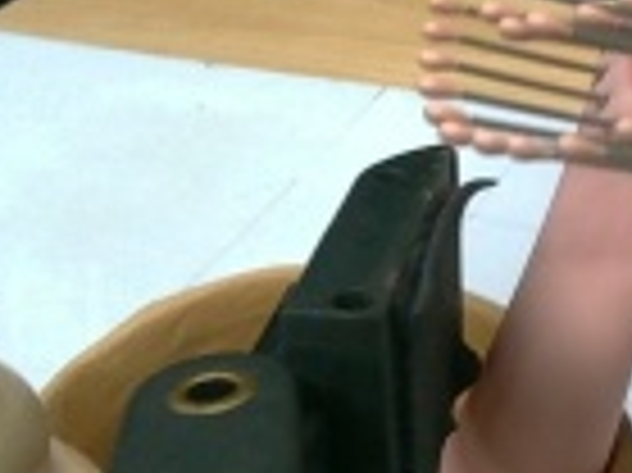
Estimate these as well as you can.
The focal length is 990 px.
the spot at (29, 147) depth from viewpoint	35.3 cm
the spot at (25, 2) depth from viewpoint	51.0 cm
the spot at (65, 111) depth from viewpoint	36.5 cm
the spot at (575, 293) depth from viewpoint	7.9 cm
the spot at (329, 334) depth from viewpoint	7.5 cm
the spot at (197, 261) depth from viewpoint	27.5 cm
